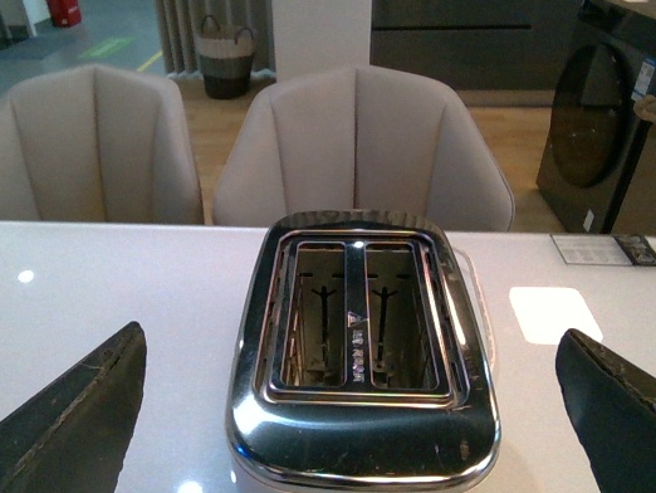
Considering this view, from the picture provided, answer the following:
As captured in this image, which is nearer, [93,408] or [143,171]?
[93,408]

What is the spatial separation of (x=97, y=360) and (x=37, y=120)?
99.2cm

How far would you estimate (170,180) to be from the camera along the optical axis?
2.859 feet

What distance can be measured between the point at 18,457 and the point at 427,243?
1.152 ft

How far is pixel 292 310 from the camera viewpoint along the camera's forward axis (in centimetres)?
33.6

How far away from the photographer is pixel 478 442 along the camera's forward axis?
253 mm

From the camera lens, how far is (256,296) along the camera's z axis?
34.3 cm

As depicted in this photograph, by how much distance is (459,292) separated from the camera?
0.345 meters

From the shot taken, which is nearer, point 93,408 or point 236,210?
point 93,408

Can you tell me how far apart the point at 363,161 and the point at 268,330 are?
0.618 meters

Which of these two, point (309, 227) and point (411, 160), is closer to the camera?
point (309, 227)

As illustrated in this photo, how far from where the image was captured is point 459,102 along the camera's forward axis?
2.805ft

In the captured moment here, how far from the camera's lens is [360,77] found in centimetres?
86.1

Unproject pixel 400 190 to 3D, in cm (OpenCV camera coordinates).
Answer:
(12.8, -10.0, 89.4)

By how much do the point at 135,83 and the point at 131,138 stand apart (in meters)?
0.101

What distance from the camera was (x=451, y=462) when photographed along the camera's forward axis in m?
0.244

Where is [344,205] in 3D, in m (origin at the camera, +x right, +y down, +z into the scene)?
(0.030, -0.074, 0.909)
